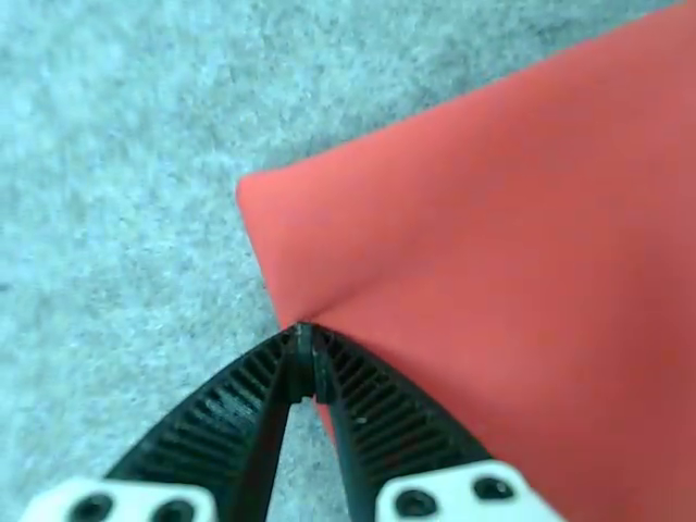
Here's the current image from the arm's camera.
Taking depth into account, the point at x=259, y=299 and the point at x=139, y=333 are 3 cm apart.
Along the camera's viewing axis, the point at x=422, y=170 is 12 cm out.
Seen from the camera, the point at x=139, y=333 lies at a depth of 13 cm.
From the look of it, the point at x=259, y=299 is 12 cm from the camera.
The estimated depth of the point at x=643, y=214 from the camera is 12 cm.
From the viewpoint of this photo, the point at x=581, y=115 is 12 cm away.
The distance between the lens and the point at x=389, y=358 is 12 cm.
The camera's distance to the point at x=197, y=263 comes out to 12 cm.
